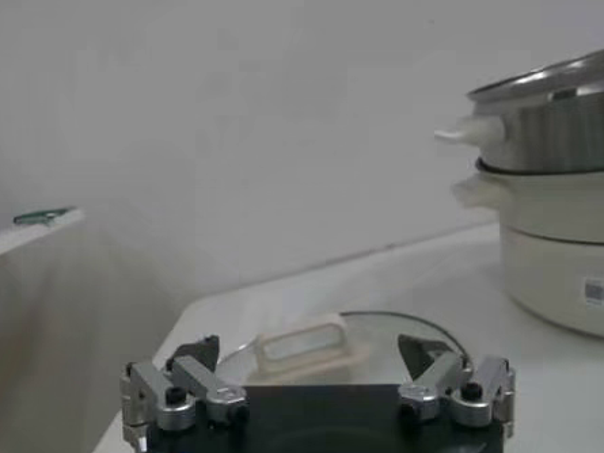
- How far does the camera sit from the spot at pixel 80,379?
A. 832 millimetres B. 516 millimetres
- A. 832 millimetres
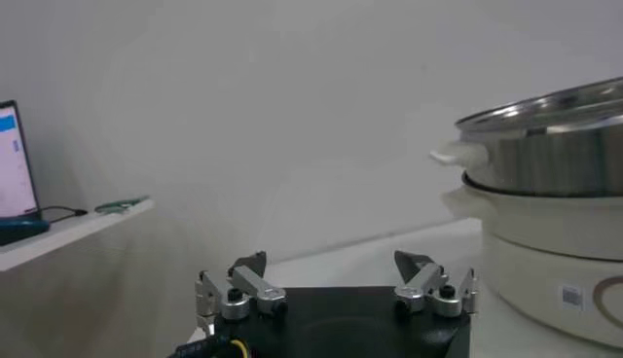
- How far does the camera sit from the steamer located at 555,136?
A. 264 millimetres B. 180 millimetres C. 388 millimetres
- A. 264 millimetres
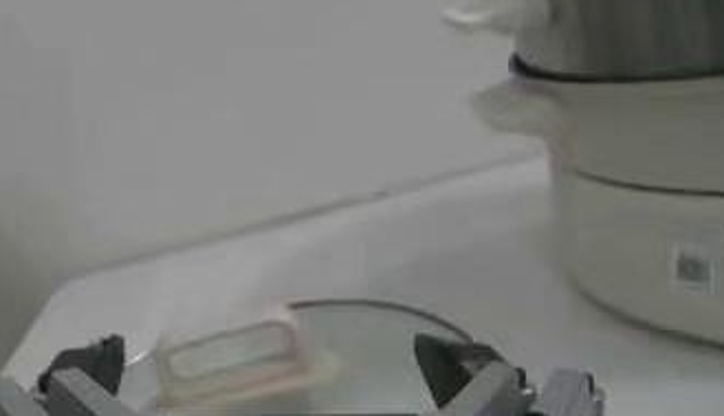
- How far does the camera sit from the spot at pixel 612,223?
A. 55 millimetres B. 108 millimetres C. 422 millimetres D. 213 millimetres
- C. 422 millimetres
